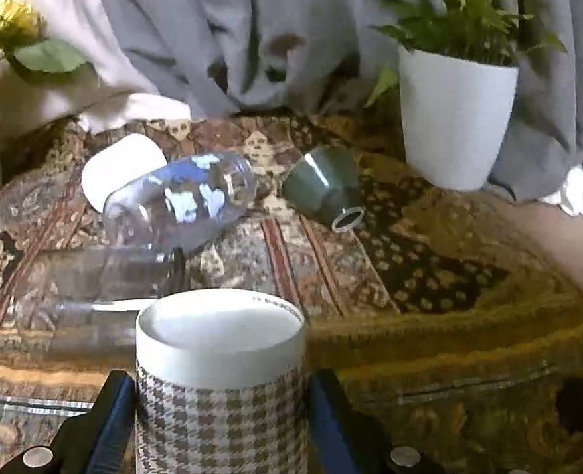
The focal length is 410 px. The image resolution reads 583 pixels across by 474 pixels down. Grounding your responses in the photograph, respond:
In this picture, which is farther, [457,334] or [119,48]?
[119,48]

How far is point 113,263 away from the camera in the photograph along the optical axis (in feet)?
0.692

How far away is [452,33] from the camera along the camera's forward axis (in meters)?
0.372

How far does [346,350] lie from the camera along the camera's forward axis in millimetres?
236

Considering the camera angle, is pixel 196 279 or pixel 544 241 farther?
pixel 544 241

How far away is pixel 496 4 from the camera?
38.5 centimetres

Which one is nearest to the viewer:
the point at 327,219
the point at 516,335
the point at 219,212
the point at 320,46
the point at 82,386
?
the point at 82,386

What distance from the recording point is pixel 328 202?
336 millimetres

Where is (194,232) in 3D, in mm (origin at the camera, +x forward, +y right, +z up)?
(288, -70, 3)

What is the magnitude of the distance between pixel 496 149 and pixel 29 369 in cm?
49.7

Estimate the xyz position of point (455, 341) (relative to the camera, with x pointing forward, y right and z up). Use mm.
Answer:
(245, 109, -65)

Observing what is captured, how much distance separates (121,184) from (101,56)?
0.861 feet

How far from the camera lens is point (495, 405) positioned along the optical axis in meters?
0.200

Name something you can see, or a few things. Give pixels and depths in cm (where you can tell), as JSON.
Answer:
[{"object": "clear plastic bottle", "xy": [171, 203]}, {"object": "houndstooth paper cup", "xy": [220, 436], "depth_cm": 9.3}, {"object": "clear glass", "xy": [104, 282]}, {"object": "tipped dark green cup", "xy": [323, 186], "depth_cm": 33.5}, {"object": "white plant pot", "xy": [456, 125], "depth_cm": 39.9}]

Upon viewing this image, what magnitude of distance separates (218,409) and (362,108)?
512 mm

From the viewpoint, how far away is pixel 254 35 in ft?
1.582

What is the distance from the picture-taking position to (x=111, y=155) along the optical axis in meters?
0.349

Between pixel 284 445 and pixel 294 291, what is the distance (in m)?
0.182
